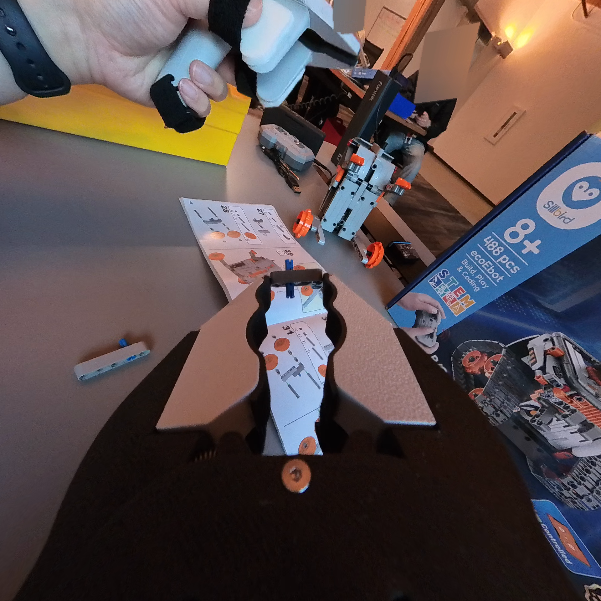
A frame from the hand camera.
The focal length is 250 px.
[INFO] depth of the short black beam at pixel 295,276: 149 mm
[INFO] farther object (point 197,213 | point 230,351): Point 197,213
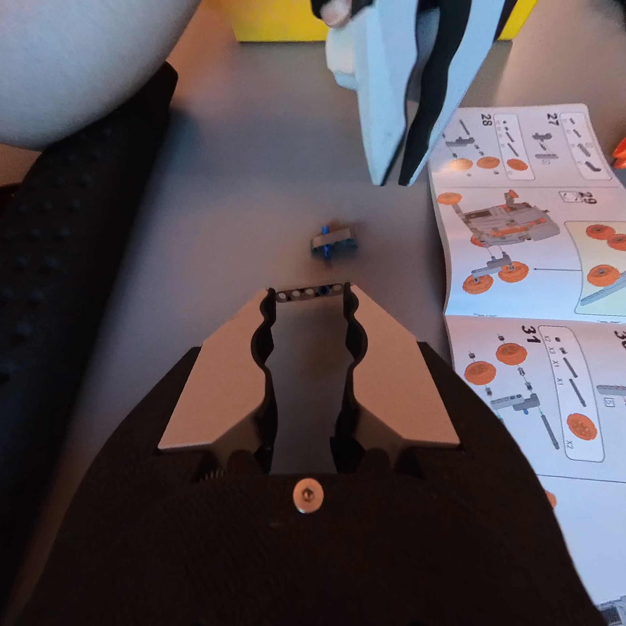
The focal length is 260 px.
[INFO] depth of the grey table at pixel 237,203: 202 mm
[INFO] farther object (the yellow box at pixel 281,20 | point 312,371): The yellow box at pixel 281,20
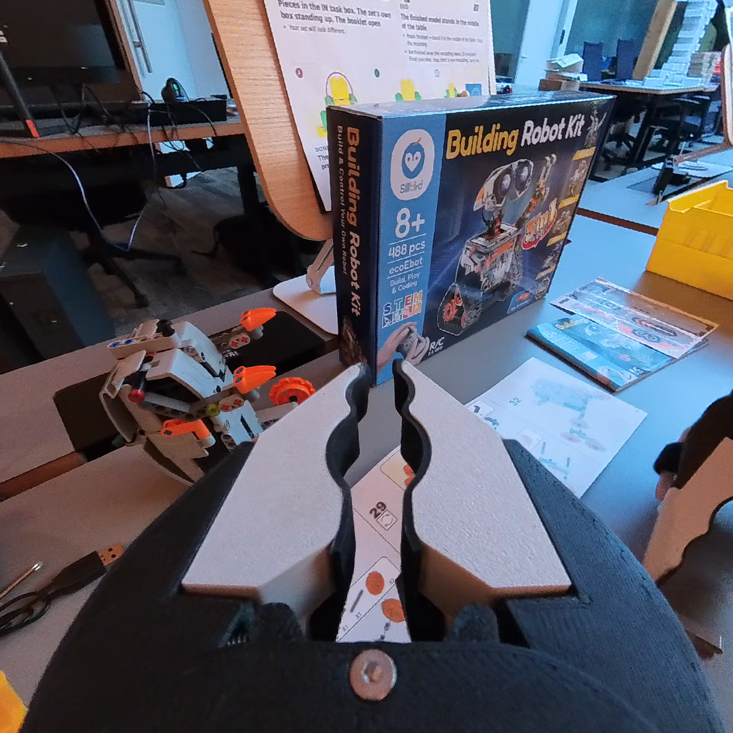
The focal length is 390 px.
[INFO] depth of the half-built model at pixel 185,400: 244 mm
[INFO] farther object (point 548,81 | the instruction booklet at pixel 554,415): Point 548,81
